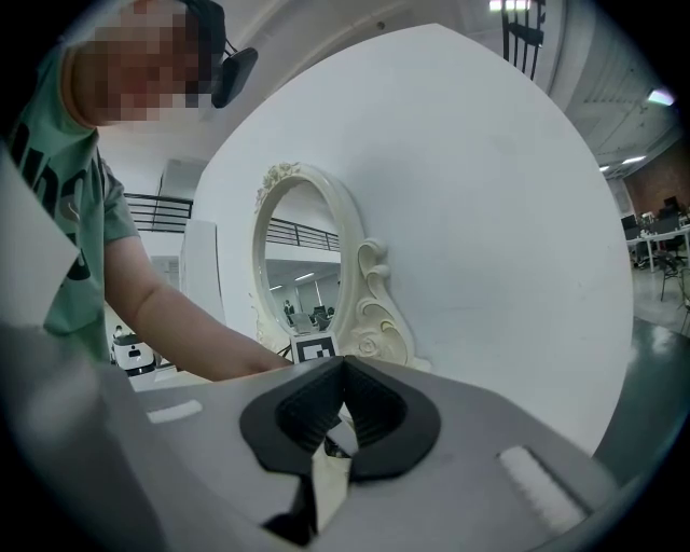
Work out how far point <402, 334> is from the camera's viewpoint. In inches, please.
12.3 in
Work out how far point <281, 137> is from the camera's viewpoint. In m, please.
0.583 m
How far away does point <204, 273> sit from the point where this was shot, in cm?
100.6 cm
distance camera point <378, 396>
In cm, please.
7.1 cm
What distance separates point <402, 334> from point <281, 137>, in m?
0.893 m
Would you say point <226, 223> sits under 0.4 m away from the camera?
No
